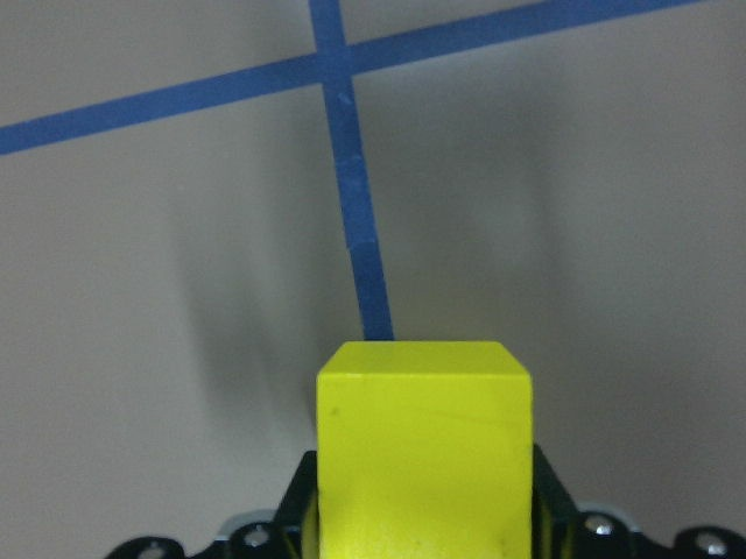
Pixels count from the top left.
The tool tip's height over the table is 1.6 centimetres.
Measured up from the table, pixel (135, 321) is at 0.0 centimetres.
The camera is 17.4 centimetres above the table.
